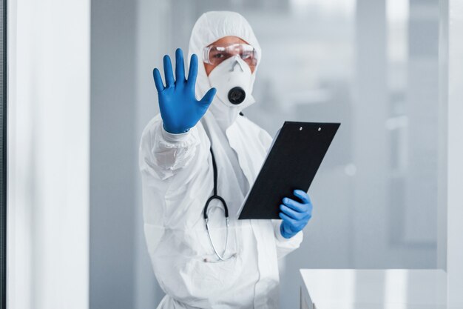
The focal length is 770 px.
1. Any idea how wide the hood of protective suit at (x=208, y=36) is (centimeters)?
19.4 cm
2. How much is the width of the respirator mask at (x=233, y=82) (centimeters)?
13.4 cm
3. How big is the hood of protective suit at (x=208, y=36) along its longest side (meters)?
0.313 m
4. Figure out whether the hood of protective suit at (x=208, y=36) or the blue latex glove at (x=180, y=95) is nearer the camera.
the blue latex glove
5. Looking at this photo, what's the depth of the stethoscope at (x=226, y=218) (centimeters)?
194.8 cm
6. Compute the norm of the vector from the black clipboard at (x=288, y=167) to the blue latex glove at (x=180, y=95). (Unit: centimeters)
35.0 cm
